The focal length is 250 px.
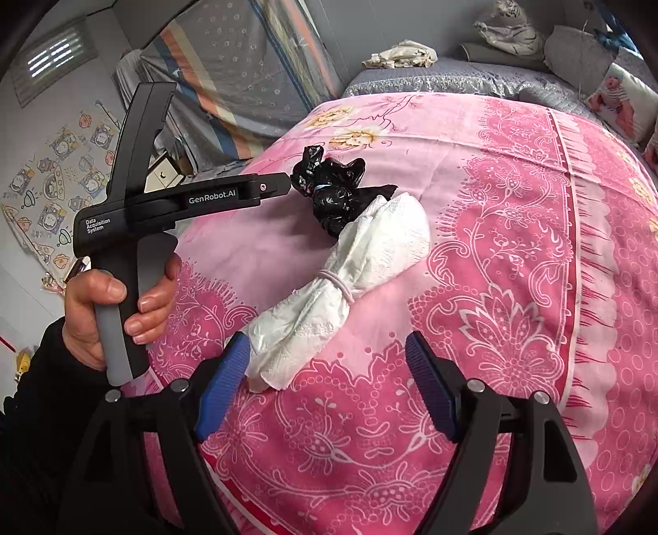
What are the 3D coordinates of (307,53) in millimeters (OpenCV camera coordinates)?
(-143, -1460, 1264)

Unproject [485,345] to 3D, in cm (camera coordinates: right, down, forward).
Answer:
(10.0, 5.0, 13.4)

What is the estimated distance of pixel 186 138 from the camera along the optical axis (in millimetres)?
2037

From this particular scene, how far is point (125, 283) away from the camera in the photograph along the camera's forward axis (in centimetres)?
13.5

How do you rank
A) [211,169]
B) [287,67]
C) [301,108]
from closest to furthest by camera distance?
1. [287,67]
2. [301,108]
3. [211,169]

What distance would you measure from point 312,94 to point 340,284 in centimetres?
187.4

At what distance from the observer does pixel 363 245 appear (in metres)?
0.158

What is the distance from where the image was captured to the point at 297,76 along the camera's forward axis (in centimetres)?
142.3

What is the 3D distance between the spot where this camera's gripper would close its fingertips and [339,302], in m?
0.031

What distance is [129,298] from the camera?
0.138 m

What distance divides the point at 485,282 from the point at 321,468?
0.550 ft

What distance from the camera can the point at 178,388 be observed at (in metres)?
0.068

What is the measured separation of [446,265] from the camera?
18.1 cm

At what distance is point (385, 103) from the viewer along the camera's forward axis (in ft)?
1.366

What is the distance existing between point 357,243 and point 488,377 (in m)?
0.120

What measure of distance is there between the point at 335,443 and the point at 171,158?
10.288 ft

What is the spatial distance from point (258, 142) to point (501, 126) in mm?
2094

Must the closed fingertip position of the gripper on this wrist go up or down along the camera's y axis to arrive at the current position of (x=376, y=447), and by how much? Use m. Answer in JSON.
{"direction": "down", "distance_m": 0.068}

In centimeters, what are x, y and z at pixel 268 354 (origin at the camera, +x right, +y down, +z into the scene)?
(-3.7, 5.4, 14.8)

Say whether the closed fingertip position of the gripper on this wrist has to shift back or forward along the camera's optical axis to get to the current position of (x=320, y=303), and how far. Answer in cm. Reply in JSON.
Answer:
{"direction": "forward", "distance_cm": 2.1}

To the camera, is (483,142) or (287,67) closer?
(483,142)

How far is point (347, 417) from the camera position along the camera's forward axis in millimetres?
136

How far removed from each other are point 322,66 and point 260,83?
490 mm

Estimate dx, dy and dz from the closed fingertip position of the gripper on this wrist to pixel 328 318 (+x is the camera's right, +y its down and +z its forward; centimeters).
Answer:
(-0.1, -0.6, 2.1)

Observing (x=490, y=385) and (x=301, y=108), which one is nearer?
(x=490, y=385)

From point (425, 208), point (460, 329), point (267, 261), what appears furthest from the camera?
point (267, 261)
